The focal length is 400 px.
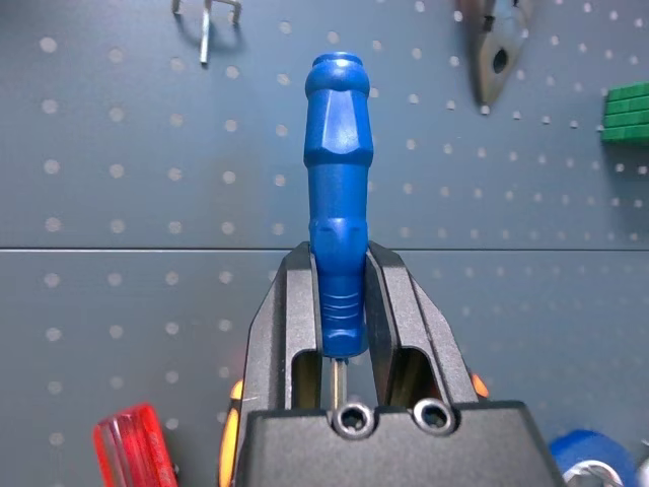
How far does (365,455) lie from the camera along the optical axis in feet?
0.273

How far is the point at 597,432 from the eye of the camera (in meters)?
0.305

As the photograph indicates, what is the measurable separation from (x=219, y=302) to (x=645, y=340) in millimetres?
329

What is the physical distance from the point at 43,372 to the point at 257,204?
12.9 centimetres

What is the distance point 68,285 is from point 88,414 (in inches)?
2.63

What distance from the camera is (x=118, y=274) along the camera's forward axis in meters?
0.192

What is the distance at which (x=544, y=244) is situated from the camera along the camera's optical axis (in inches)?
10.50

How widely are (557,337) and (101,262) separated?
289 mm

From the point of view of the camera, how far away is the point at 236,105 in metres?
0.200

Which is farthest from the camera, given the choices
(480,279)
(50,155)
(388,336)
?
(480,279)

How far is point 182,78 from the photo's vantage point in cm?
19.2

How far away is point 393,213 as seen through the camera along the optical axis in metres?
0.232

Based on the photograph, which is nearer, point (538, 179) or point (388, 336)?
point (388, 336)

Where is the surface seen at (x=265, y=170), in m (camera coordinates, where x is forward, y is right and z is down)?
(0.207, -0.030, -0.039)

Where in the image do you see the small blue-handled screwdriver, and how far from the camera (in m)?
[339,172], 0.164 m

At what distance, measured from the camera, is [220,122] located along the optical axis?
0.651 ft

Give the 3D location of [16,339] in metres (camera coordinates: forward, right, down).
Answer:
(0.180, -0.139, 0.042)

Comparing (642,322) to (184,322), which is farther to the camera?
(642,322)
